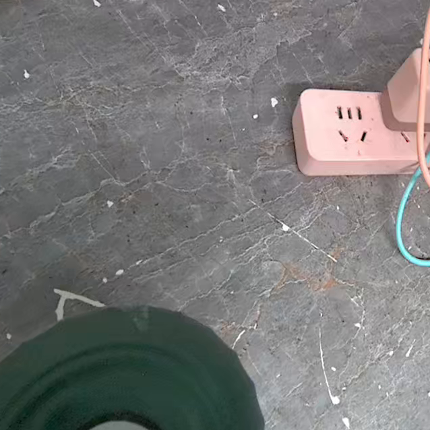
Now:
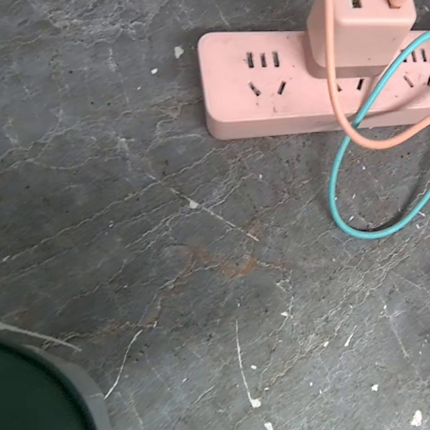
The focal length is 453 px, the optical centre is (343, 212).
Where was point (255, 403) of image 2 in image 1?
[335, 400]
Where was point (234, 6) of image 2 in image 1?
[317, 68]
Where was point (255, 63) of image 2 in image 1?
[343, 115]
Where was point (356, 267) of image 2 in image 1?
[414, 290]
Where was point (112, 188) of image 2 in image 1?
[222, 210]
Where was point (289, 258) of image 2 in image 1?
[361, 278]
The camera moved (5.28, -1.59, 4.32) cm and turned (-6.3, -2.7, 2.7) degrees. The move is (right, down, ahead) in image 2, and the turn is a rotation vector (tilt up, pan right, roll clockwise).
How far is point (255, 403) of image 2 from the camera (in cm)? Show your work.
Same point in image 1: (335, 400)
Lens distortion: small, but non-square pixels can throw off triangulation
Depth: about 21.4 cm
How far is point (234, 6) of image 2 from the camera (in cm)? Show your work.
Same point in image 1: (317, 68)
Lens distortion: small, but non-square pixels can throw off triangulation
Depth: about 25.7 cm
